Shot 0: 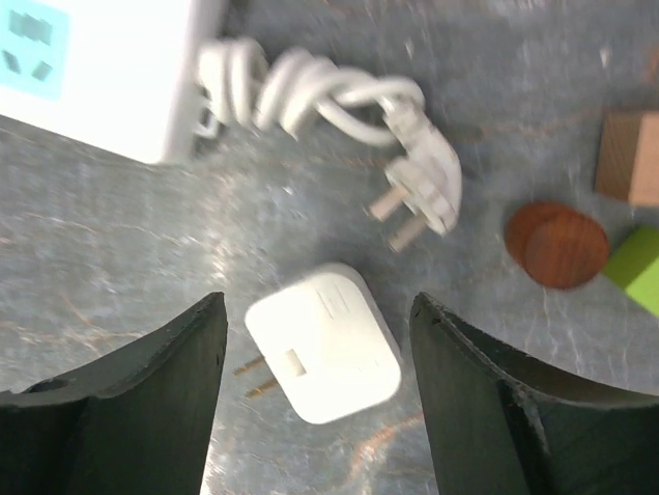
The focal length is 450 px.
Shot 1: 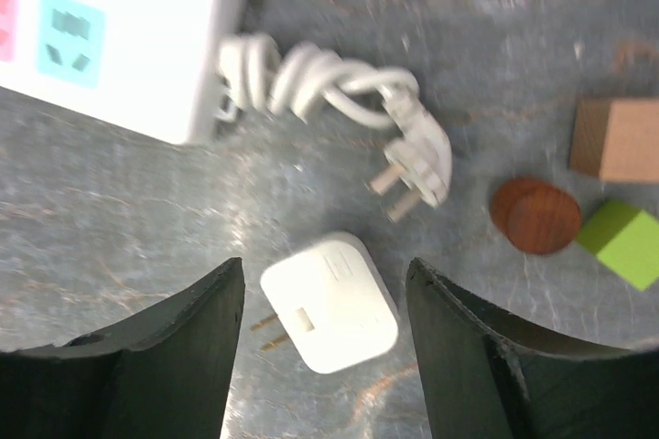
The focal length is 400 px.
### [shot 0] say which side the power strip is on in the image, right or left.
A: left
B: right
A

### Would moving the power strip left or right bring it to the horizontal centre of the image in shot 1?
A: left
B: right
B

